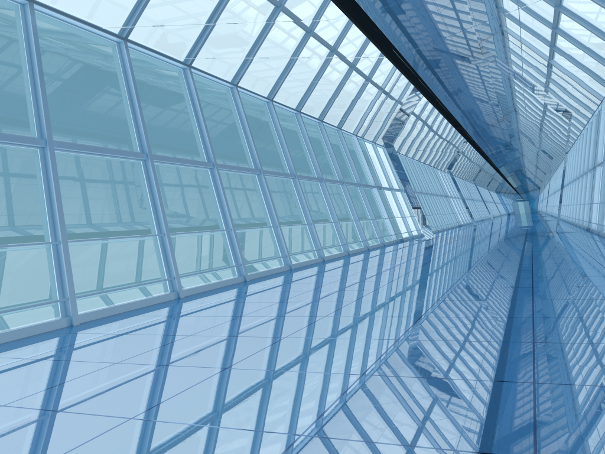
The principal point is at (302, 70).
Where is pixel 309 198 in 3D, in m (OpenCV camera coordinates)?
(0.46, 8.55, 33.61)

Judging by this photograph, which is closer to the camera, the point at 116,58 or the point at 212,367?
the point at 212,367

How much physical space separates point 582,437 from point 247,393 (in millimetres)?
1776

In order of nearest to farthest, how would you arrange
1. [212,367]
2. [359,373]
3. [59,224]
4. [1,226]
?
[359,373]
[212,367]
[59,224]
[1,226]

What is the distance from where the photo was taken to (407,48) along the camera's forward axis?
8.26 metres

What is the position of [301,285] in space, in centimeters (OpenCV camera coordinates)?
(-1, 345, 803)

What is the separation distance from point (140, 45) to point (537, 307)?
7.80 m

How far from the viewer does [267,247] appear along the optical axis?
34.0 meters

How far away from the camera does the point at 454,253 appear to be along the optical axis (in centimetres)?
1219

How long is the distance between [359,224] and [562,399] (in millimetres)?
14624

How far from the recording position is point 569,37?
995 centimetres

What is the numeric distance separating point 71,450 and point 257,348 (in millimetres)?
1926

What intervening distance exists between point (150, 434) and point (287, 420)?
0.68 metres

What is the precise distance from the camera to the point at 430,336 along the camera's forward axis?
4059 millimetres

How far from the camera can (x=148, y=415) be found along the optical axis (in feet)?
9.00

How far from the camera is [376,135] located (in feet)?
67.6

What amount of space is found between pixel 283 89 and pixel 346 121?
17.6 ft

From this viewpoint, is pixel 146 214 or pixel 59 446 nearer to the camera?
pixel 59 446

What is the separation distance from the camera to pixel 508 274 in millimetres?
7585

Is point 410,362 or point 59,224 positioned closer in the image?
point 410,362

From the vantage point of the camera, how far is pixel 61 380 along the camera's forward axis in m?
3.54

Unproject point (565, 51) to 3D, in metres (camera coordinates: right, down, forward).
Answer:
(5.68, -0.42, 10.83)

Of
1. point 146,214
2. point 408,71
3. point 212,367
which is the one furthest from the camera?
point 146,214
